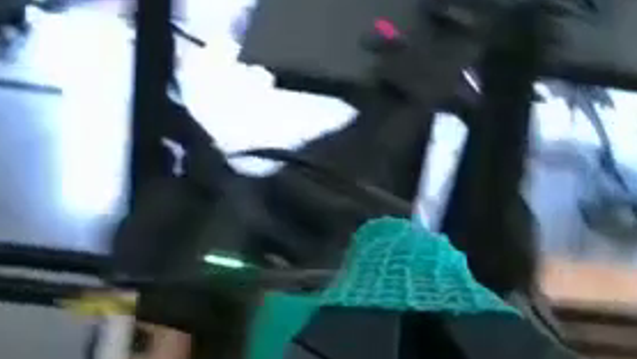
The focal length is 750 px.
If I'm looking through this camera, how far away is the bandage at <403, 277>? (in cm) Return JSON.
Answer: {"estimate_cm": 9.5}
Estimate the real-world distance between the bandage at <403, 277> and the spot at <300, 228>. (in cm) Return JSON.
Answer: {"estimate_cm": 31.4}
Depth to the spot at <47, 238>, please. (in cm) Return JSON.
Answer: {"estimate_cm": 210.8}
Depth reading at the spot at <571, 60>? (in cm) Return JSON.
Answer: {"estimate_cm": 104.3}
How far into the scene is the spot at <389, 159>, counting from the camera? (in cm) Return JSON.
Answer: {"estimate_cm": 44.8}
